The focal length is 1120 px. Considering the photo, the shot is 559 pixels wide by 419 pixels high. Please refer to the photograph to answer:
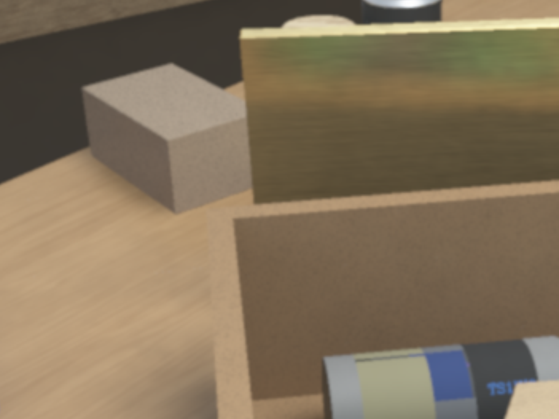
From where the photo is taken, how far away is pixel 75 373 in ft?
2.195

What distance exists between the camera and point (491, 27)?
58.2 centimetres

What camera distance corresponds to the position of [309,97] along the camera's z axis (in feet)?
1.996

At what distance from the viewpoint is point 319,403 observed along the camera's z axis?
62.4 cm

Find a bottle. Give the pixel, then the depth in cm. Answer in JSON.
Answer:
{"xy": [448, 389], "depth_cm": 54.5}

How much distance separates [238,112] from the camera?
858 millimetres

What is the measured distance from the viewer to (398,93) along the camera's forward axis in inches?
23.87

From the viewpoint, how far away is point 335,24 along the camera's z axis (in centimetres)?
91.5
